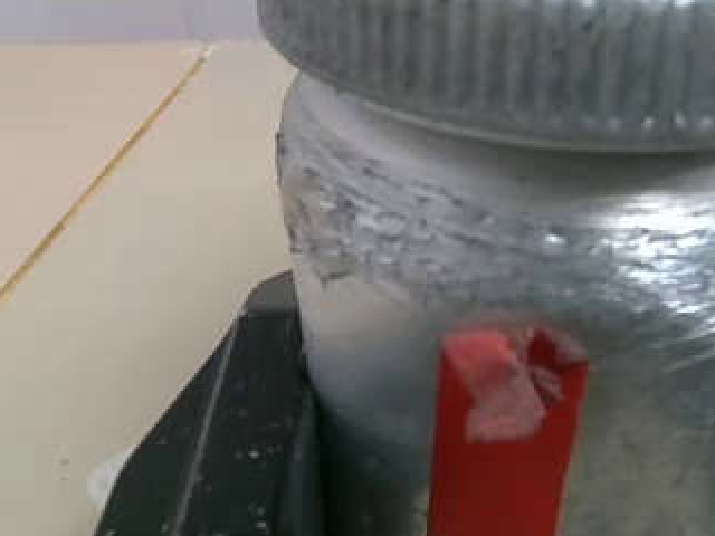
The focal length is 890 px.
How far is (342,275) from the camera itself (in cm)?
6.2

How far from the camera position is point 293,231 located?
6.6 cm

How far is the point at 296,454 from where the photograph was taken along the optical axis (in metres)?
0.066

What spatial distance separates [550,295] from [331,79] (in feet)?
0.064

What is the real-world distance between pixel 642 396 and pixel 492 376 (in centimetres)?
1.1

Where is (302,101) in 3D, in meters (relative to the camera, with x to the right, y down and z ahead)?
(-0.004, -0.012, 0.062)

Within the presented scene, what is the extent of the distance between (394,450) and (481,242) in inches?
0.74

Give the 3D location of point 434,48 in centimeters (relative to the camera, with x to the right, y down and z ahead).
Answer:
(0.5, -1.3, 5.1)

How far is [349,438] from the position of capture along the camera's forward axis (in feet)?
0.225

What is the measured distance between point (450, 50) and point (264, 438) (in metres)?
0.032

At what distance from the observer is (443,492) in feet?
0.204

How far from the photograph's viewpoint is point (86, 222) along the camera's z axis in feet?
1.511

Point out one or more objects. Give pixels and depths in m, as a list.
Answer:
- jar [553,365]: 0.056 m

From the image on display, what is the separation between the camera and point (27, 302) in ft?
1.315

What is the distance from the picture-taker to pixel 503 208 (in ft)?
0.179
